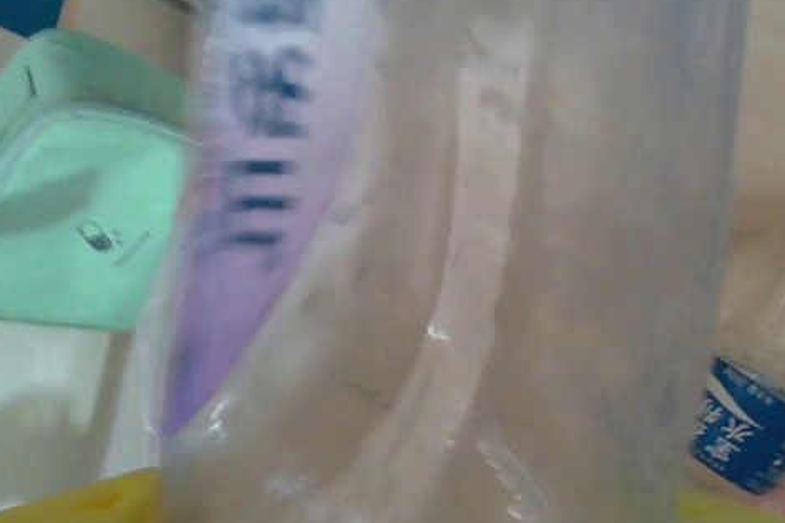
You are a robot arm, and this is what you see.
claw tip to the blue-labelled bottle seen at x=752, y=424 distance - 11.3 inches
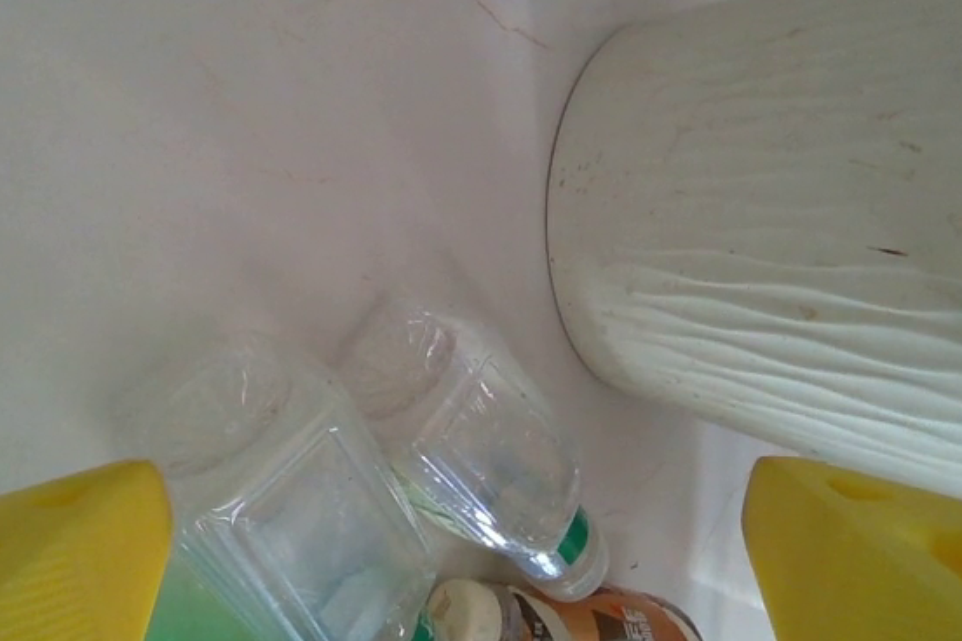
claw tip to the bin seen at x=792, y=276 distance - 7.7 inches
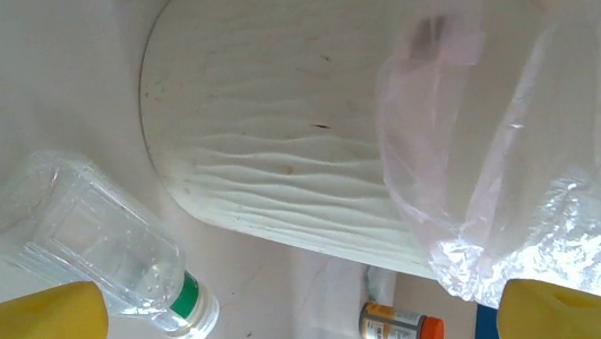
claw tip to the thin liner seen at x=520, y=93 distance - 4.4 inches
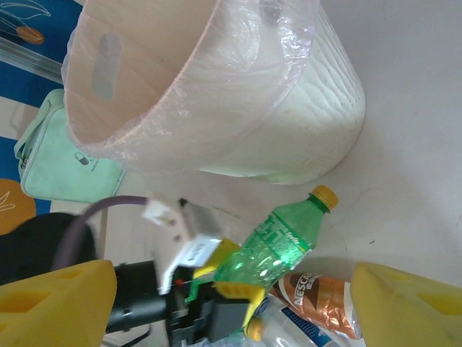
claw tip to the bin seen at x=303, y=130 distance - 8.8 inches
